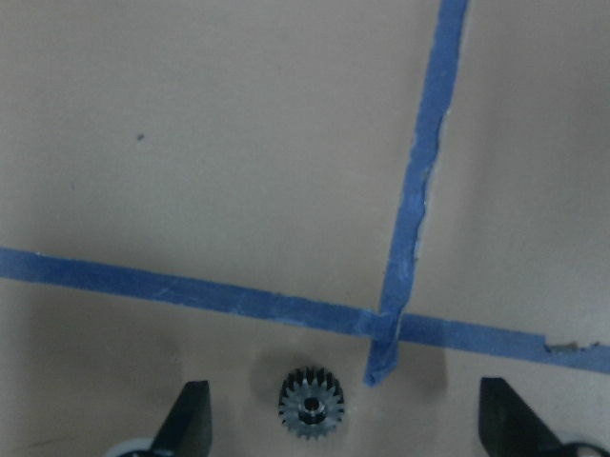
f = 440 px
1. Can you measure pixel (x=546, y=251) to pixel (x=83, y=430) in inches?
Estimated: 6.8 inches.
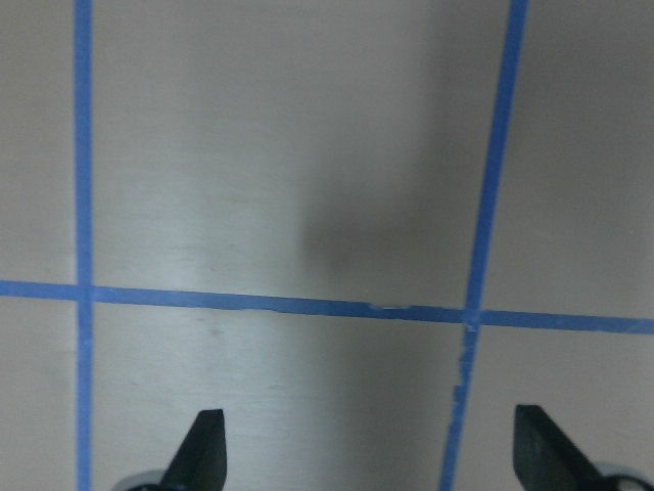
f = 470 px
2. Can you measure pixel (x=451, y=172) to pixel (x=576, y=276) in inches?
Estimated: 4.1 inches.
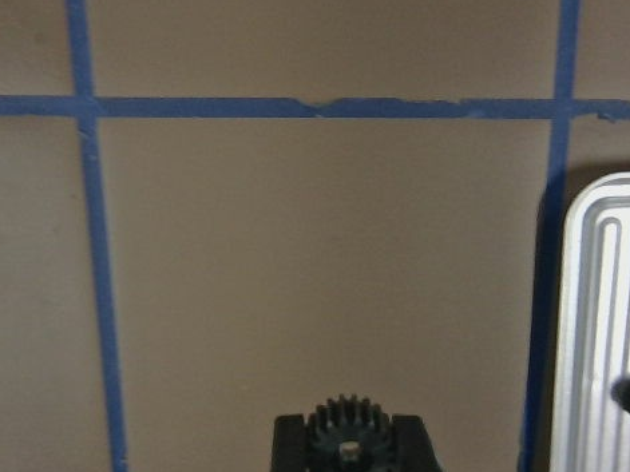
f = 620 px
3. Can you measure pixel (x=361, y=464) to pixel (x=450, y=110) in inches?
Estimated: 8.7 inches.
